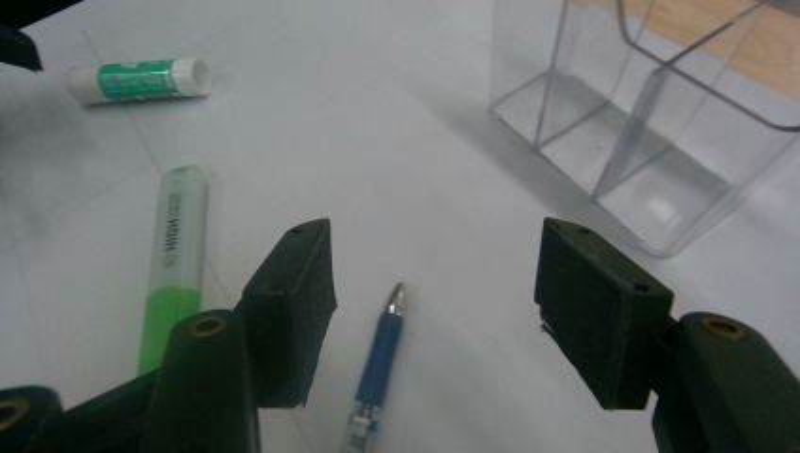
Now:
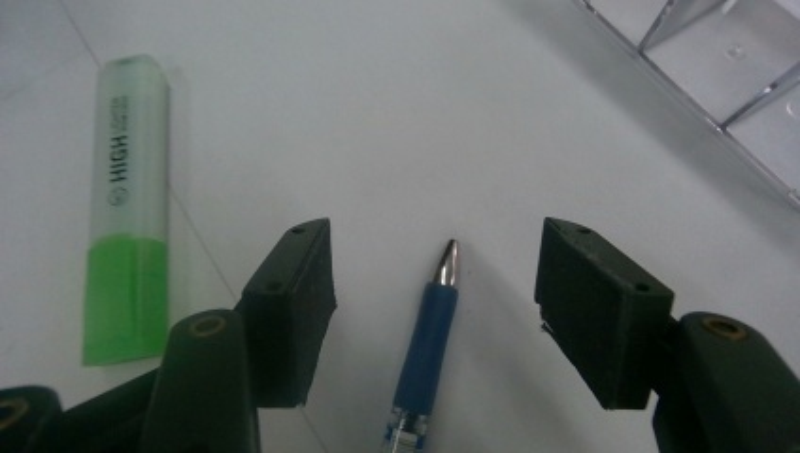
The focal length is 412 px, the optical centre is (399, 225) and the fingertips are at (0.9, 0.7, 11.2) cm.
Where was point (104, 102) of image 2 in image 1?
[164, 197]
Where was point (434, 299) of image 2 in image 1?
[386, 324]
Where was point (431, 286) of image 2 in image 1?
[384, 316]
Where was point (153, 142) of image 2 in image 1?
[195, 223]
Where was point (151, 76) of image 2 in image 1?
[197, 178]
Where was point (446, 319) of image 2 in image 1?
[394, 338]
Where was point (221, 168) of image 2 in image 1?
[242, 240]
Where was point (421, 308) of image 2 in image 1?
[377, 330]
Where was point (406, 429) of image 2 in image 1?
[363, 415]
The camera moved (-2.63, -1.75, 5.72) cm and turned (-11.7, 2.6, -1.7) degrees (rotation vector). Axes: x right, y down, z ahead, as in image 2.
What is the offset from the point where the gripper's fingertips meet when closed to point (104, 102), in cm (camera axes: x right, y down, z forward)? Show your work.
Same point in image 1: (164, 197)
Lens distortion: small
With the camera's turn undone = (164, 197) rotated by (11.7, -2.6, 1.7) degrees = (131, 100)
Shift in x = 131 - 104 = 27 px
Pixels from centre = 131 - 399 = -268 px
Depth = (focal length * move right - pixels from centre * move ahead) / shift = (412 * (-2.63) - (-268) * 5.72) / 27 = (-1083.56 - (-1532.96)) / 27 = 449.4 / 27 = 16.6 cm
Right of the camera = (x - centre x) * depth / focal length = (104 - 399) * 16.6 / 412 = -11.9 cm
Down from the camera = (y - centre y) * depth / focal length = (102 - 225) * 16.6 / 412 = -5.0 cm
Offset = (right, down, depth) - fingertips = (-11.9, -5.0, 16.6) - (0.9, 0.7, 11.2) = (-12.8, -5.7, 5.4) cm
Is that point where the fingertips would close? no
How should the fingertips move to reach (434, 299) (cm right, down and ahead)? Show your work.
Same point in image 1: (386, 324)
Lens distortion: small
With the camera's turn undone = (386, 324) rotated by (11.7, -2.6, 1.7) degrees = (366, 237)
Shift in x = 366 - 434 = -68 px
Pixels from centre = 366 - 399 = -33 px
Depth = (focal length * move right - pixels from centre * move ahead) / shift = (412 * (-2.63) - (-33) * 5.72) / (-68) = (-1083.56 - (-188.76)) / (-68) = -894.8 / (-68) = 13.2 cm
Right of the camera = (x - centre x) * depth / focal length = (434 - 399) * 13.2 / 412 = 1.1 cm
Down from the camera = (y - centre y) * depth / focal length = (299 - 225) * 13.2 / 412 = 2.4 cm
Offset = (right, down, depth) - fingertips = (1.1, 2.4, 13.2) - (0.9, 0.7, 11.2) = (0.2, 1.7, 2.0) cm
Is that point where the fingertips would close? no
